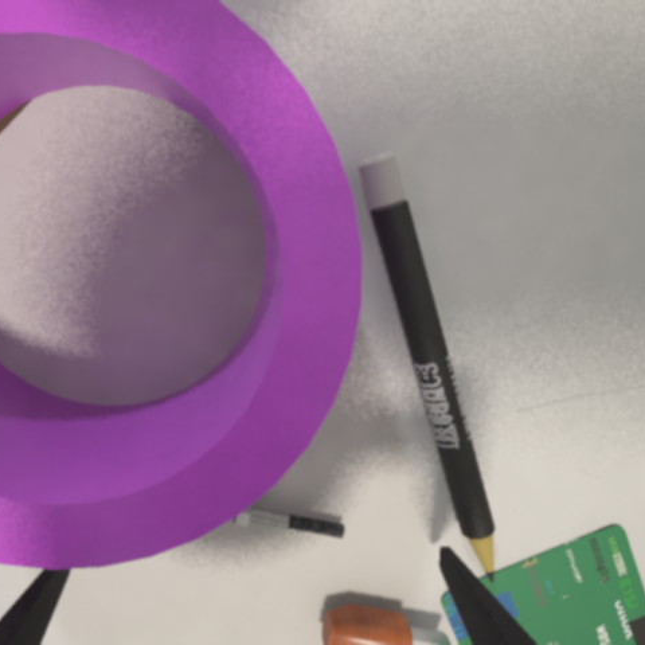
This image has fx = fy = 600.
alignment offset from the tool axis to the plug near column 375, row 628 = 3.2 cm to the right / 1.9 cm down
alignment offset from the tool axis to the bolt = 0.9 cm to the right / 0.9 cm up
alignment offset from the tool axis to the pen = 4.1 cm to the right / 5.6 cm up
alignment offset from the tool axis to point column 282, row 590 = 0.8 cm to the right / 1.4 cm down
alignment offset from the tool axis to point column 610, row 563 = 9.9 cm to the right / 0.8 cm down
